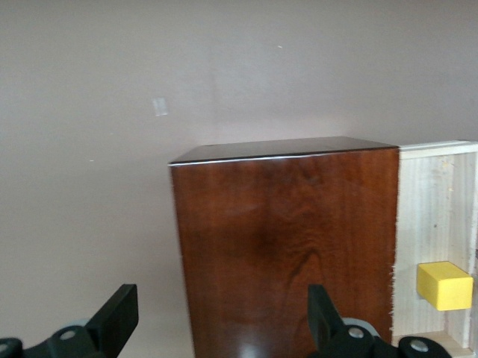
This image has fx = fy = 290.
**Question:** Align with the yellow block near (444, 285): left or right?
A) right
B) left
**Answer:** A) right

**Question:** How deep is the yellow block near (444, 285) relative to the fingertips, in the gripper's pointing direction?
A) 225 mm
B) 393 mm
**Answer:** A) 225 mm

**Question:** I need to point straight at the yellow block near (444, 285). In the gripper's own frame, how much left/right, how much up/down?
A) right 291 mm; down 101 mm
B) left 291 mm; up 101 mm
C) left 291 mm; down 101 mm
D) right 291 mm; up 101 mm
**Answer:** A) right 291 mm; down 101 mm

